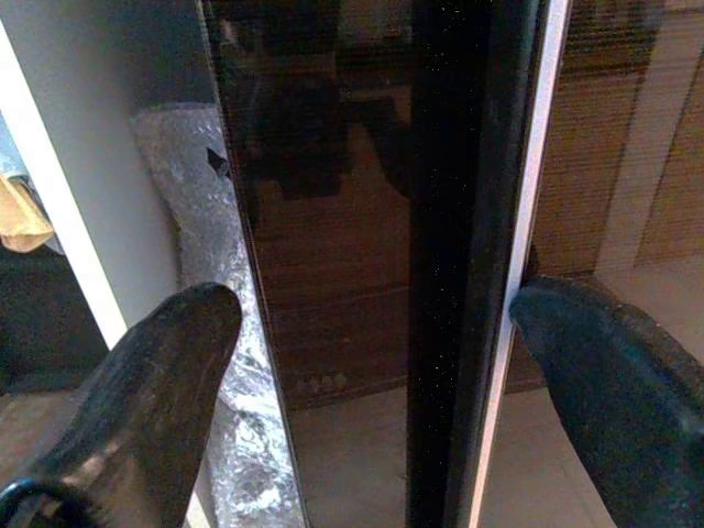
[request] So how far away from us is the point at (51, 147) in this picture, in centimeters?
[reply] 24.8 centimeters.
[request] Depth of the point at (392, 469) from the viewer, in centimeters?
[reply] 15.6 centimeters.
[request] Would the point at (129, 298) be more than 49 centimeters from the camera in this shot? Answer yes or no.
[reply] No.
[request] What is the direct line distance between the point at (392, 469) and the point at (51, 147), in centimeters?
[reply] 24.7 centimeters.
